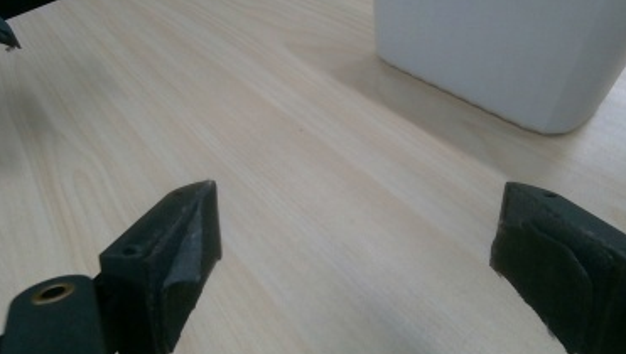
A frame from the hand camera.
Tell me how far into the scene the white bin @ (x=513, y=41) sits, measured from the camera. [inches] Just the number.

6.8

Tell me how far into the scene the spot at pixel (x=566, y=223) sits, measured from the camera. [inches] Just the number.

2.9

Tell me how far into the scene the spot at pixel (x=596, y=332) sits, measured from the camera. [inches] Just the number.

2.6

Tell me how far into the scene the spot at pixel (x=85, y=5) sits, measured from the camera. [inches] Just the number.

15.3

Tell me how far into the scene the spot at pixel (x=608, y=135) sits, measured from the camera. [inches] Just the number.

7.7

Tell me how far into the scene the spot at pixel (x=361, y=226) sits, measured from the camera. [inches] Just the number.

7.2

